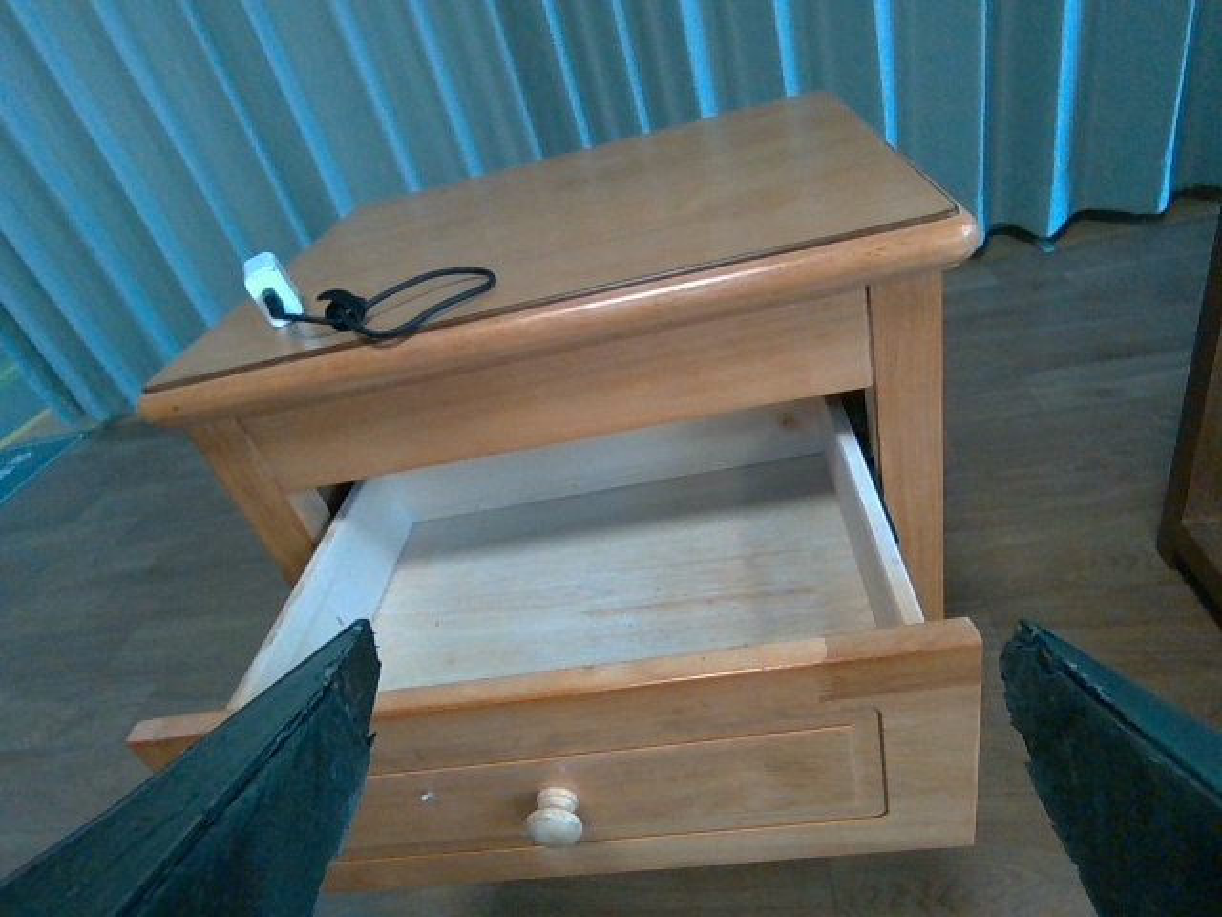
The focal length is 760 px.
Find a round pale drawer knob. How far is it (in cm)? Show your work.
Position in the image: (554, 826)
Endpoints: (527, 817), (579, 817)
Span in the image = 579 − 527 = 52 px
Physical span ≈ 2.2 cm
Depth = focal length × physical span / span in the image = 760 × 2.2 / 52 = 32.2 cm
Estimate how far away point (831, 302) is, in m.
0.391
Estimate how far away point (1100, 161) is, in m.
1.273
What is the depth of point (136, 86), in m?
1.369
